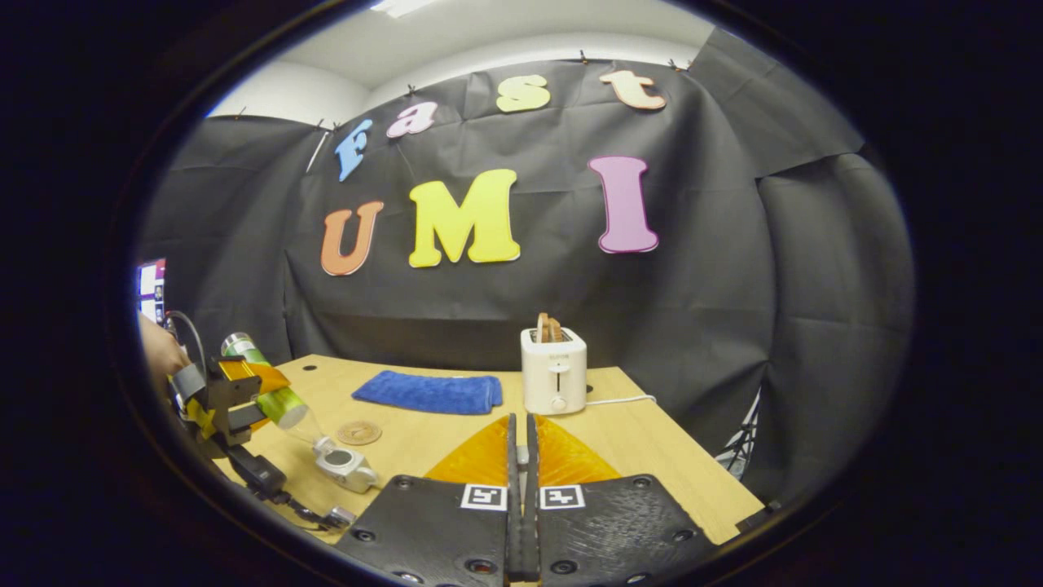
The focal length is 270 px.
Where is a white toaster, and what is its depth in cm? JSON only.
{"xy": [552, 359], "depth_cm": 44.4}
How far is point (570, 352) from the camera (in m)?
0.441
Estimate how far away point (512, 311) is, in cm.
67.9
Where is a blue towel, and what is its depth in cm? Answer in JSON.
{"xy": [429, 394], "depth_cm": 57.9}
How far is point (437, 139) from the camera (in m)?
0.686
